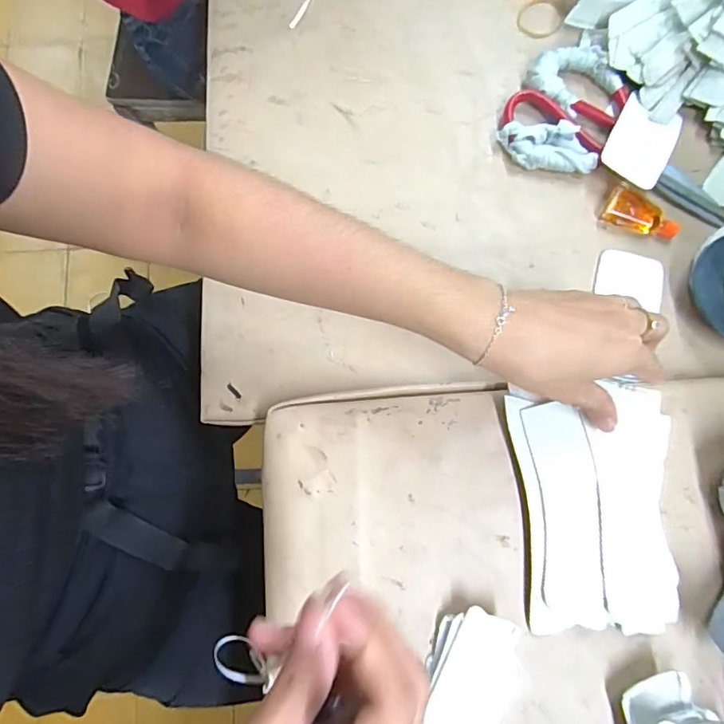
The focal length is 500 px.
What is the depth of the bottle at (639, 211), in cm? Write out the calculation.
Endpoints: (605, 199), (678, 233)
Real size ≈ 6.9 cm
Apparent size = √((678 - 605)² + (233 - 199)²) = 81 px
Distance = focal length · real size / apparent size = 500 · 6.9 / 81 = 42.6 cm
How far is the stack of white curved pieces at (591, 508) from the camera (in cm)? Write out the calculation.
Endpoints: (612, 382), (627, 635)
Real size ≈ 17.6 cm
Apparent size = √((627 - 612)² + (635 - 382)²) = 253 px
Distance = focal length · real size / apparent size = 500 · 17.6 / 253 = 34.8 cm
